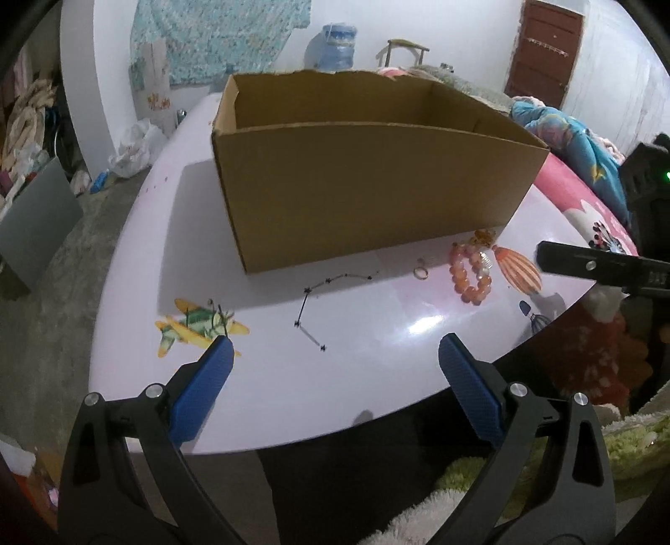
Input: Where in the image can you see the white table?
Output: (260,394)
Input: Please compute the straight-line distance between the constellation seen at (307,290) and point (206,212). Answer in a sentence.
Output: From the constellation seen at (307,290) to point (206,212) it is 5.3 in.
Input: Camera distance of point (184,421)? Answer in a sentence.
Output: Measured from the camera, point (184,421) is 2.4 in away.
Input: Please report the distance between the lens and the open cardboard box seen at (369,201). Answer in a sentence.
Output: In this image, the depth of the open cardboard box seen at (369,201) is roughly 6.6 in.
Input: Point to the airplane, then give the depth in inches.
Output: (197,329), 6.1 in
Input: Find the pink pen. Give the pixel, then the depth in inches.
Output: I can't tell, because I don't see any pink pen.
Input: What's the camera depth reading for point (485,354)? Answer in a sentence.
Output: Point (485,354) sits 6.4 in from the camera.
